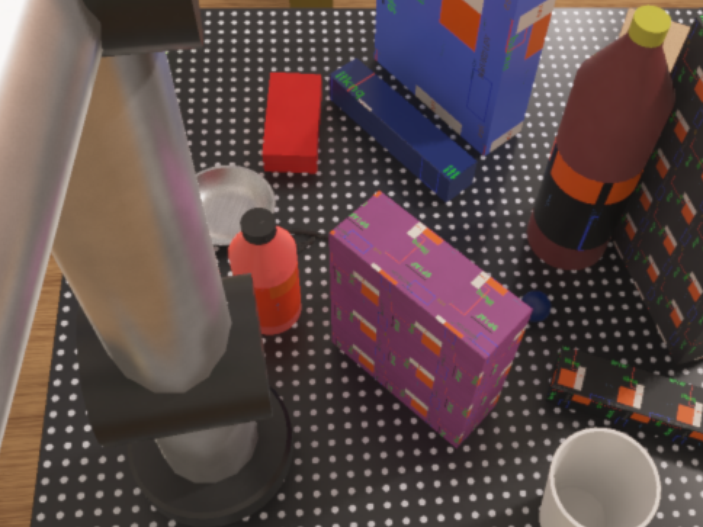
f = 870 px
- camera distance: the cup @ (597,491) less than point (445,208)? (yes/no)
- Yes
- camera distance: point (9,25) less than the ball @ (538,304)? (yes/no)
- Yes
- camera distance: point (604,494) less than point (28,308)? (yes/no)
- No
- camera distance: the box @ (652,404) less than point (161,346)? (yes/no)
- No
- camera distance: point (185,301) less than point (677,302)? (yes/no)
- Yes
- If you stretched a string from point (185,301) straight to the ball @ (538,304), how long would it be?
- Roughly 45 cm
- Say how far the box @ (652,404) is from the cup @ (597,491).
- Roughly 10 cm
